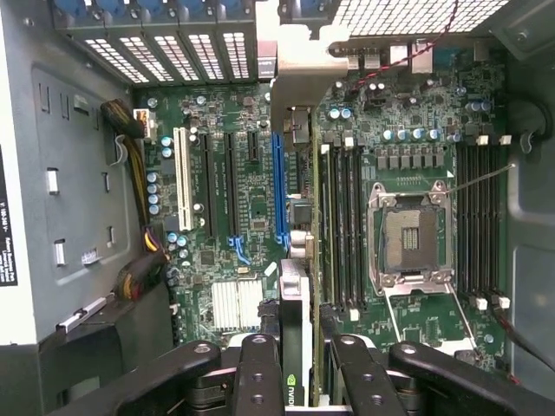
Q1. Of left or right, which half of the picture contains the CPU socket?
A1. Right.

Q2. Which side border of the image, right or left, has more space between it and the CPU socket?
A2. Left.

